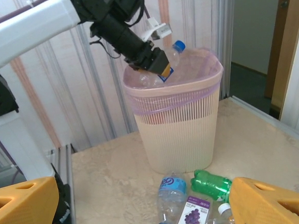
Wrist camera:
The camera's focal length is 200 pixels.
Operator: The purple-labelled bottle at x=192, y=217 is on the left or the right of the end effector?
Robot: right
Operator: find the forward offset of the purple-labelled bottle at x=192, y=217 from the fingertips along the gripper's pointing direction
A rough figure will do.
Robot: 23 centimeters
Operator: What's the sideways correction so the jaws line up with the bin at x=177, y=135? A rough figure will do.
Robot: right 8 centimeters
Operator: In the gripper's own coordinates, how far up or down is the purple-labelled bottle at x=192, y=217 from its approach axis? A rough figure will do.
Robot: down 34 centimeters
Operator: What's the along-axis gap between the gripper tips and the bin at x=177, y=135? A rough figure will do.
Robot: 36 centimeters
